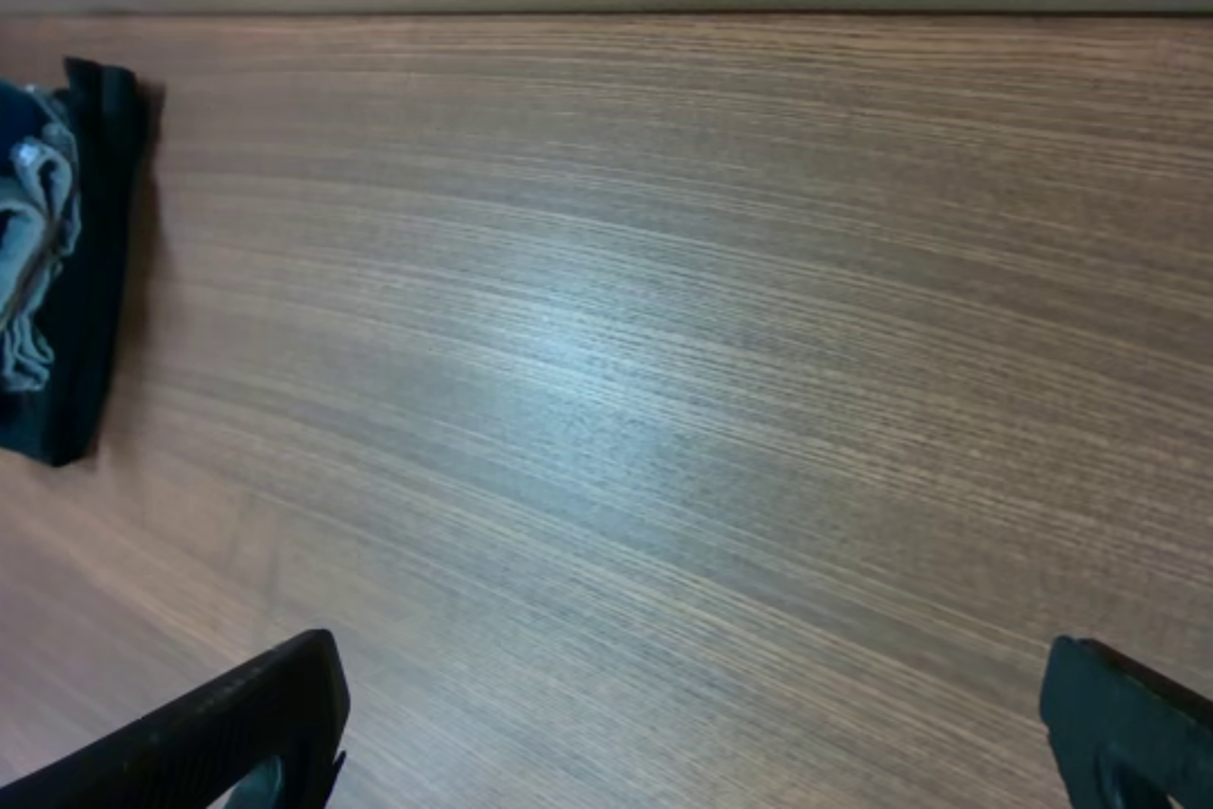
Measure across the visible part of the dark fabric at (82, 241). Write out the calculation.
Actual span ~ 26.2 cm
Edges: (39, 459), (117, 69)
Span in the image = sqrt((117 - 39)**2 + (459 - 69)**2) = 398 px
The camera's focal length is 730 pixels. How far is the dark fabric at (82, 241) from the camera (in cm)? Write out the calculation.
Distance from the camera = focal length * actual span / span in the image = 730 * 26.2 / 398 = 48.1 cm
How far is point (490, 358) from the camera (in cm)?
34.8
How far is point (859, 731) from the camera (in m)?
0.260
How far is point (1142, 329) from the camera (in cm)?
23.6
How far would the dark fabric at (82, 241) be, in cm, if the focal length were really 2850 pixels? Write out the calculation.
Distance from the camera = focal length * actual span / span in the image = 2850 * 26.2 / 398 = 187.6 cm
